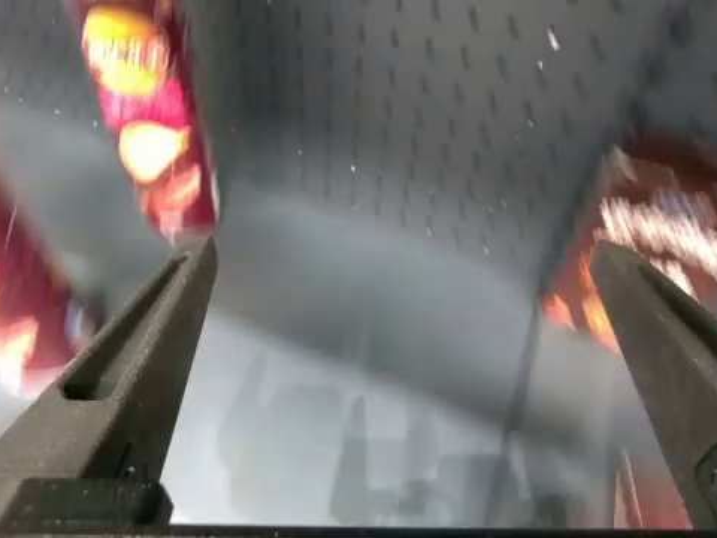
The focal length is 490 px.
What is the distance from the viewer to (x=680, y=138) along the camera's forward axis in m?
0.302

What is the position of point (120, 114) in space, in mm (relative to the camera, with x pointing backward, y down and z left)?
(-341, -107, 165)

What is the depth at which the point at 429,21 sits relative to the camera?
32.3 cm

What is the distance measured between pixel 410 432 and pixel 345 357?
0.073 meters

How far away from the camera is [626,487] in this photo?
31.2cm

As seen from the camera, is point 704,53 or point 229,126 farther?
point 229,126

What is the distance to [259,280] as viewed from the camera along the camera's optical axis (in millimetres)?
415

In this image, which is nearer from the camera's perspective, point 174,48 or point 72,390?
point 72,390

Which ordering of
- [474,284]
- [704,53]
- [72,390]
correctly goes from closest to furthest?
[72,390] < [704,53] < [474,284]

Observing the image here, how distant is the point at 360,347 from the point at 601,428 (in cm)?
18.1

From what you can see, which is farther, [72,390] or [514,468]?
[514,468]

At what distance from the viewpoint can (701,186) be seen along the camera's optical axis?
0.278 metres

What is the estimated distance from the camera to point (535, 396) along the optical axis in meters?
0.352

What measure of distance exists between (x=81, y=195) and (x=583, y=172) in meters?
0.446

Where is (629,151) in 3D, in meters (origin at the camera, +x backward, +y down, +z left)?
(-0.295, -0.073, -0.167)

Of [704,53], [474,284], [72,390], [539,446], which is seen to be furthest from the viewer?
[474,284]

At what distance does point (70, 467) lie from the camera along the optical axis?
0.066m

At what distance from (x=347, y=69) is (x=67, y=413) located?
346 mm

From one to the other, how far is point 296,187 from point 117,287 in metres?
0.181

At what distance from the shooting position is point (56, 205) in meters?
0.461

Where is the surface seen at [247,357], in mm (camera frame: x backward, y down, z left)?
(-366, 66, 83)

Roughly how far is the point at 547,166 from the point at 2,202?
34.0 centimetres

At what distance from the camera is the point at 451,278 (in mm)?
421
